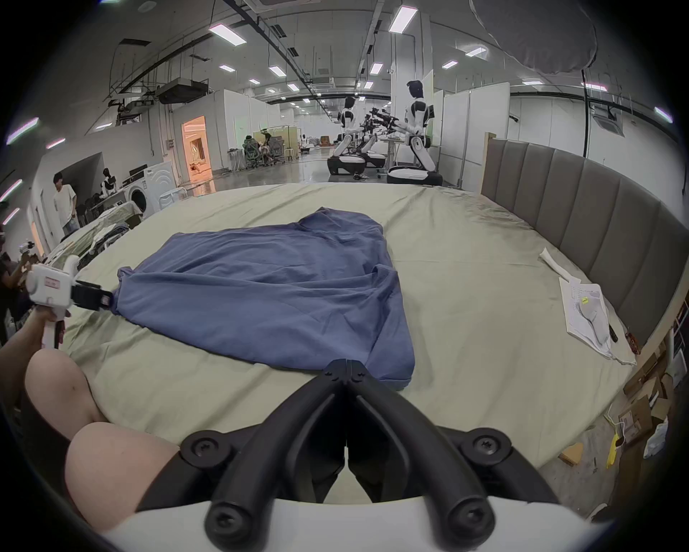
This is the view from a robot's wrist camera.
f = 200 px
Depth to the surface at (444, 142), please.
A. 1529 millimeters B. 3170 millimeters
B
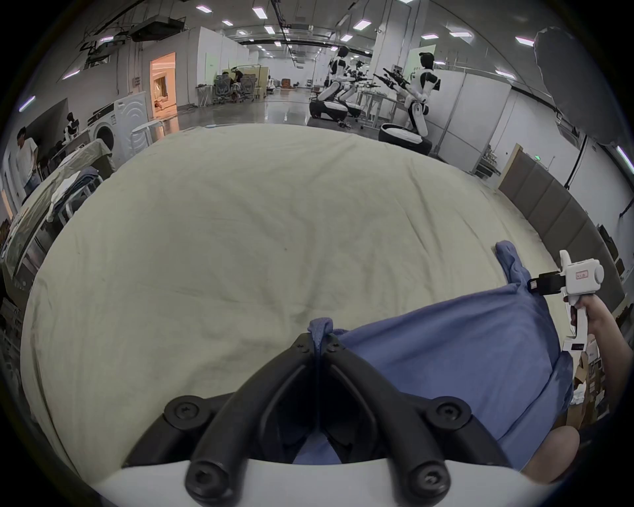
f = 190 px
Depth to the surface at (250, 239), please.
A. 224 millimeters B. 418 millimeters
A
